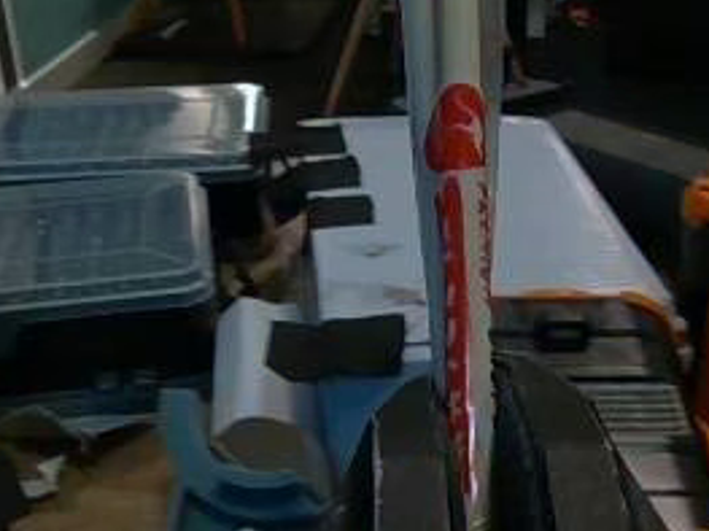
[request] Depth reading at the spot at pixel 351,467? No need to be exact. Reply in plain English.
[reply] It's 9 cm away.
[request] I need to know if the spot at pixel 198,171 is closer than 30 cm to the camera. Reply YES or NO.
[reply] NO
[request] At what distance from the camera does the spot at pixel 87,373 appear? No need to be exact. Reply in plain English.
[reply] 35 cm from the camera.
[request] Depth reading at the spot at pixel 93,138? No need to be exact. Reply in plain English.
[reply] Maybe 45 cm.
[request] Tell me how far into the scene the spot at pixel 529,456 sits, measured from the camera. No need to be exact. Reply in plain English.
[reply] Estimated at 9 cm.
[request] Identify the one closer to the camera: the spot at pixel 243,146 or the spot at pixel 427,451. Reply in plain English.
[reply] I'd say the spot at pixel 427,451.
